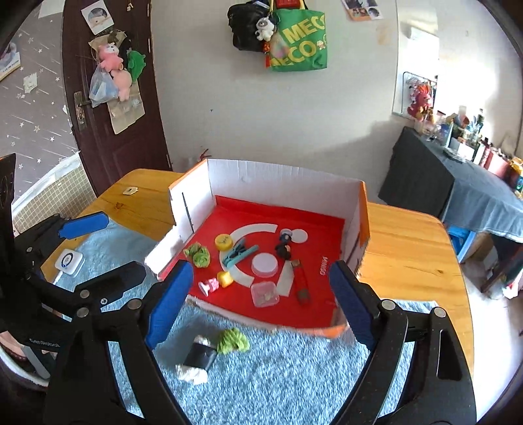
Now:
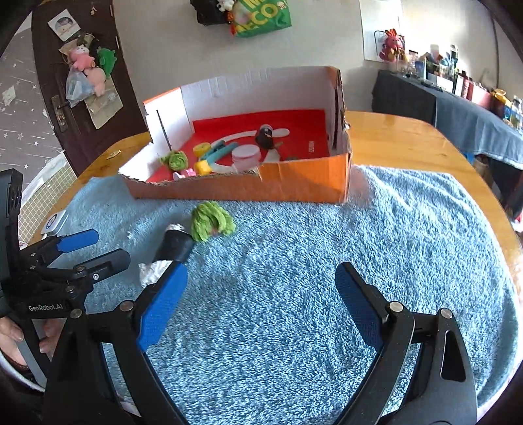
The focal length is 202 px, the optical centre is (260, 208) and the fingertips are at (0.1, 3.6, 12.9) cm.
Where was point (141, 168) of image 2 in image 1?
[164, 253]
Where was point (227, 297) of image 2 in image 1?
[239, 395]
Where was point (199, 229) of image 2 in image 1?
[223, 349]
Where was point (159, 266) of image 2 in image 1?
[194, 372]
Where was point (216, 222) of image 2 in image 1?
[236, 346]
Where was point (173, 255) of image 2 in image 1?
[202, 365]
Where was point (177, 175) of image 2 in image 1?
[202, 287]
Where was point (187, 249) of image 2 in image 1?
[212, 360]
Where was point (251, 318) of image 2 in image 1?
[254, 409]
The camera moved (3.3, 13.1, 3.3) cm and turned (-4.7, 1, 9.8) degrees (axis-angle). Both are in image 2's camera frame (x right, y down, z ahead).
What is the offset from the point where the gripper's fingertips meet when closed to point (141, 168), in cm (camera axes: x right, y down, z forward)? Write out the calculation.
In image 1: (164, 253)
Lens distortion: too large to triangulate
Depth by eye ≈ 25.8 cm
Right of the camera ≈ -17.6 cm
Down from the camera ≈ -5.9 cm
Offset = (right, down, depth) - fingertips = (-17.6, -5.9, 25.8) - (0.1, 3.6, 12.9) = (-17.7, -9.5, 12.9) cm
Between the fingers? no
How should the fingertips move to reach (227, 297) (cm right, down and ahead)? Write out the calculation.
In image 1: (239, 395)
Lens distortion: too large to triangulate
Depth by eye ≈ 13.5 cm
Right of the camera ≈ -2.4 cm
Down from the camera ≈ 6.4 cm
Offset = (right, down, depth) - fingertips = (-2.4, 6.4, 13.5) - (0.1, 3.6, 12.9) = (-2.5, 2.8, 0.6) cm
Between the fingers? no
